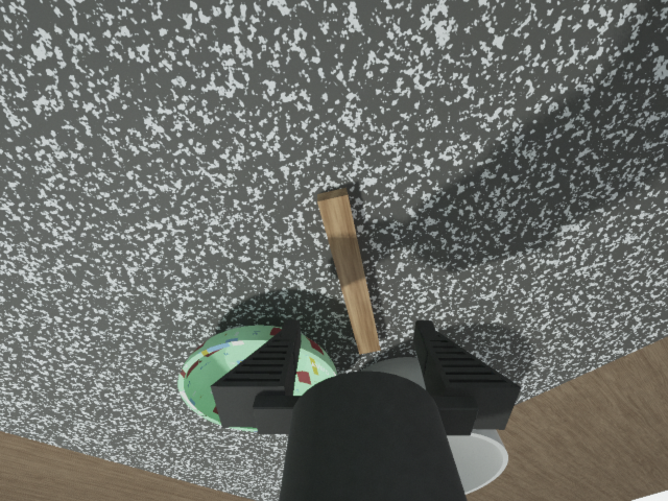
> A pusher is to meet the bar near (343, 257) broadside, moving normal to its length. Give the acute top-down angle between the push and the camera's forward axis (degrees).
77
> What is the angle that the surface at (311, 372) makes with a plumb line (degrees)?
57
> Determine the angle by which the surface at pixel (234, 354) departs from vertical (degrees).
90
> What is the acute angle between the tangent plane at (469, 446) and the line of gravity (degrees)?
9
